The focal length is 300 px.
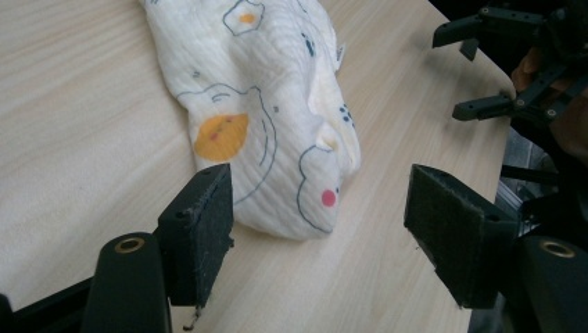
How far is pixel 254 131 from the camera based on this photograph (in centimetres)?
15.4

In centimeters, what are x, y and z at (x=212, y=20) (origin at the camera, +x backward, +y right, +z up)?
(-18.2, -4.9, 8.9)

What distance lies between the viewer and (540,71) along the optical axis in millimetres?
274

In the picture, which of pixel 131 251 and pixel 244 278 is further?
pixel 244 278

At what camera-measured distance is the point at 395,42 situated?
1.002ft

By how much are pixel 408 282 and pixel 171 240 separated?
179 mm

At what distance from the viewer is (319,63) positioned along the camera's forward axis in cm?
20.1

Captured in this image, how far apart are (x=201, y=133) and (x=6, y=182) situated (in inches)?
3.46

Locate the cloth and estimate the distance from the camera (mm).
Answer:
[271,104], 150 mm

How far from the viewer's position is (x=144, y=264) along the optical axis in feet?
0.199

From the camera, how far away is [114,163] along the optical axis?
154 millimetres

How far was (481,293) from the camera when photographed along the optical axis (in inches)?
2.79

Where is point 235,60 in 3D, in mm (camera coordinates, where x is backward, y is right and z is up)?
(-180, -35, 64)

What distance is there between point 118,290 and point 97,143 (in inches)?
5.02

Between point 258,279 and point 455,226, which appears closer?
point 455,226

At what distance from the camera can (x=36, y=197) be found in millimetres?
136

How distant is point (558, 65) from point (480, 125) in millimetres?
80

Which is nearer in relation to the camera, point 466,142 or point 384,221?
point 384,221
